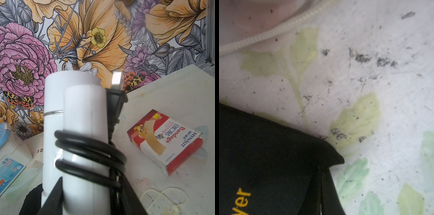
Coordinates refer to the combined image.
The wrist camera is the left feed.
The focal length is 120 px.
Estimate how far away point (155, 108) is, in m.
0.417
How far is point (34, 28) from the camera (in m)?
0.454
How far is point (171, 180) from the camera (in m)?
0.265
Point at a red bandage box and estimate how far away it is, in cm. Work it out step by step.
Position in the image: (165, 141)
Edge pixels: (147, 156), (180, 122)
Size in pixels = sqrt((180 - 147)**2 + (156 - 122)**2) = 47 px
Real size ~ 11.0 cm
Depth = focal length * real size / size in pixels = 120 * 11.0 / 47 = 28.1 cm
